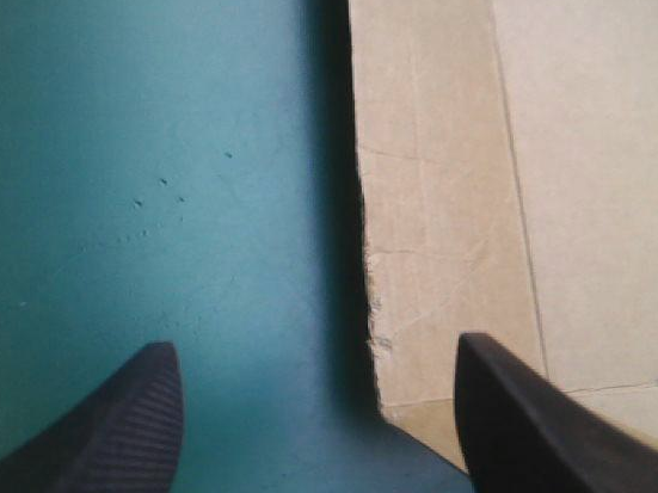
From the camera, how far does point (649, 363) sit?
0.278 meters

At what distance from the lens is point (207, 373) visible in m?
0.226

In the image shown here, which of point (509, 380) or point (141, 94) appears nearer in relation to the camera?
point (509, 380)

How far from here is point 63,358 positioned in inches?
8.44

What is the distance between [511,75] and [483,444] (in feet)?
0.741

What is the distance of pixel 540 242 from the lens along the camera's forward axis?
27.7 centimetres

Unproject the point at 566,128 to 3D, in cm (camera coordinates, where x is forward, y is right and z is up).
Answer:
(29.1, 11.6, 5.8)

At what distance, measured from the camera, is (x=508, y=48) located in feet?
0.956

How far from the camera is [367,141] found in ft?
0.843

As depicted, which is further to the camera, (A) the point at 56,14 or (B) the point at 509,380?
(A) the point at 56,14

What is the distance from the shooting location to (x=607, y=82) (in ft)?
0.994

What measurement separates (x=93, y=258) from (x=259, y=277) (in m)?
0.064

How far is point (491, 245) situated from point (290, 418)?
117mm

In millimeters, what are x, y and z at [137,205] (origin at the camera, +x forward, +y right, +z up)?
(231, -75, 16)

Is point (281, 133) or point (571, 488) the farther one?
point (281, 133)

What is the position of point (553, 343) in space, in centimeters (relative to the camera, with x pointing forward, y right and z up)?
(26.8, 9.9, -4.3)

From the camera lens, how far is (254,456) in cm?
22.6

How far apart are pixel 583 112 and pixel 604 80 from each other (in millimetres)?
24

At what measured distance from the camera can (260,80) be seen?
0.839ft

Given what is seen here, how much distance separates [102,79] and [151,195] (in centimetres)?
5.3

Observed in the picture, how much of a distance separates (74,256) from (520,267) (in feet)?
0.620
